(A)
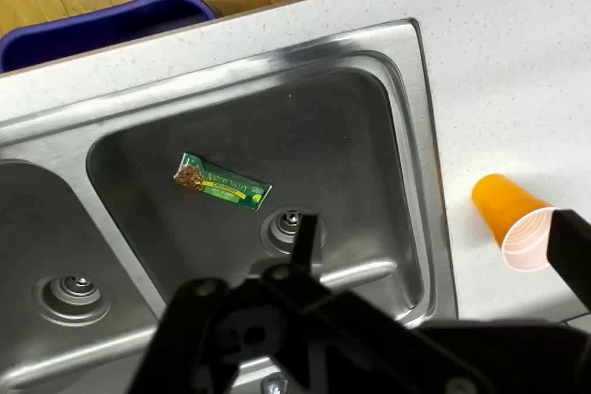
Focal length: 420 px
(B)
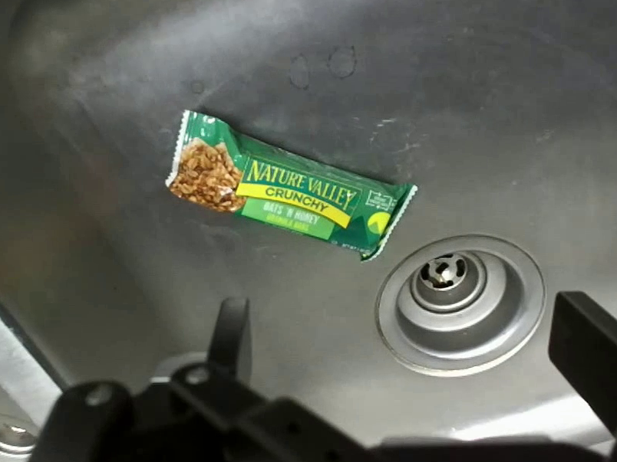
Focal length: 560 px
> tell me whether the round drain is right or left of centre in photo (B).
right
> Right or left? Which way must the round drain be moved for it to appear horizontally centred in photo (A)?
right
